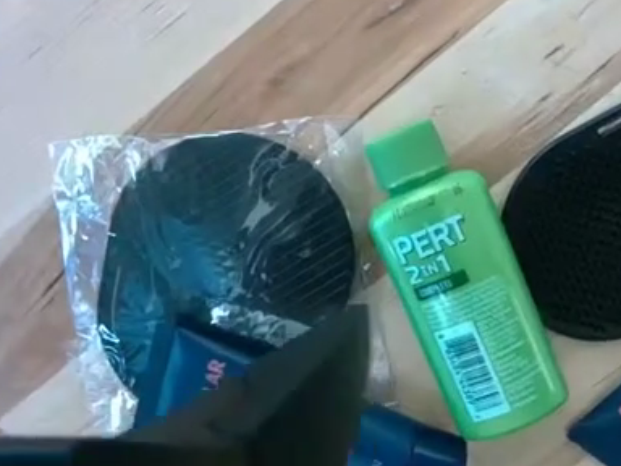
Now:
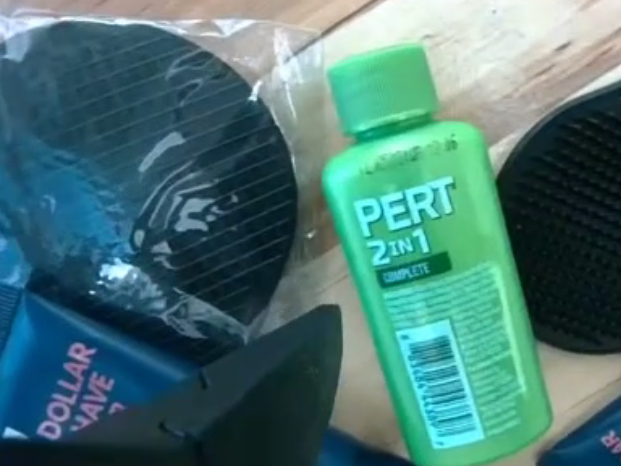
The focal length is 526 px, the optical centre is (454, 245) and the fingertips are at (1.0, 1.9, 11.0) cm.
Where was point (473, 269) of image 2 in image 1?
[486, 280]
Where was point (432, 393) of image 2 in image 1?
[467, 378]
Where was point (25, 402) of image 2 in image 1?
[180, 405]
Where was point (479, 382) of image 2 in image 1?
[501, 366]
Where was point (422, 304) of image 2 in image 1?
[450, 310]
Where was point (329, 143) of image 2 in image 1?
[372, 196]
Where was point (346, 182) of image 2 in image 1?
[385, 226]
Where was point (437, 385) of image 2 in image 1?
[469, 371]
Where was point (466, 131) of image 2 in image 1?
[470, 178]
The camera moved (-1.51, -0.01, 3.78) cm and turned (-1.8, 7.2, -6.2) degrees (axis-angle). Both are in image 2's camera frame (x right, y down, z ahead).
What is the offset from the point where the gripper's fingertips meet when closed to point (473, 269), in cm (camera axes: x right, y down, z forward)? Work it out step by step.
In image 1: (486, 280)
Lens distortion: small
Without the rotation = (486, 280) rotated by (1.8, -7.2, 6.2) degrees = (417, 263)
Parallax in x = 417 - 473 = -56 px
Pixels from centre = 417 - 454 = -37 px
Depth = (focal length * move right - pixels from centre * move ahead) / parallax = (526 * (-1.51) - (-37) * 3.78) / (-56) = (-794.26 - (-139.86)) / (-56) = -654.4 / (-56) = 11.7 cm
Right of the camera = (x - centre x) * depth / focal length = (473 - 454) * 11.7 / 526 = 0.4 cm
Down from the camera = (y - centre y) * depth / focal length = (269 - 245) * 11.7 / 526 = 0.5 cm
From the fingertips = (right, down, depth) - fingertips = (0.4, 0.5, 11.7) - (1.0, 1.9, 11.0) = (-0.6, -1.4, 0.7) cm
Between the fingers? maybe
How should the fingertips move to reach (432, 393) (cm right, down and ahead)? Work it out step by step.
In image 1: (467, 378)
Lens distortion: small
Without the rotation = (467, 378) rotated by (1.8, -7.2, 6.2) degrees = (387, 358)
Parallax in x = 387 - 432 = -45 px
Pixels from centre = 387 - 454 = -67 px
Depth = (focal length * move right - pixels from centre * move ahead) / parallax = (526 * (-1.51) - (-67) * 3.78) / (-45) = (-794.26 - (-253.26)) / (-45) = -541 / (-45) = 12.0 cm
Right of the camera = (x - centre x) * depth / focal length = (432 - 454) * 12.0 / 526 = -0.5 cm
Down from the camera = (y - centre y) * depth / focal length = (393 - 245) * 12.0 / 526 = 3.4 cm
From the fingertips = (right, down, depth) - fingertips = (-0.5, 3.4, 12.0) - (1.0, 1.9, 11.0) = (-1.5, 1.5, 1.0) cm
Between the fingers? maybe
